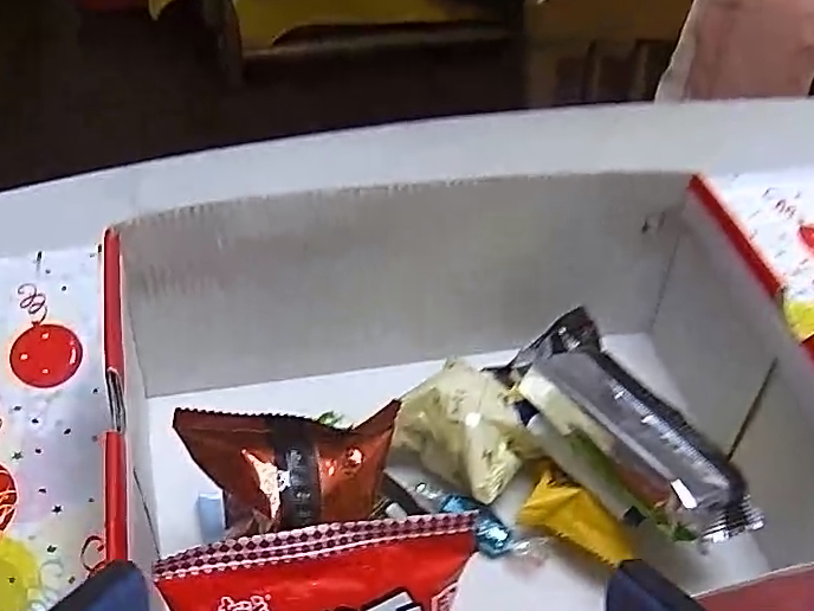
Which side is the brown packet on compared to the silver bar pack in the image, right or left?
Left
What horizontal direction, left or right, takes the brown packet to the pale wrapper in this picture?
Right
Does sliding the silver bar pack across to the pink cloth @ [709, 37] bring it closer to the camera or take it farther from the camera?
Farther
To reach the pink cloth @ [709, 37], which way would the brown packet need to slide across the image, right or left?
Right
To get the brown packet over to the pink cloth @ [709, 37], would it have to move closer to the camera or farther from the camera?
Farther
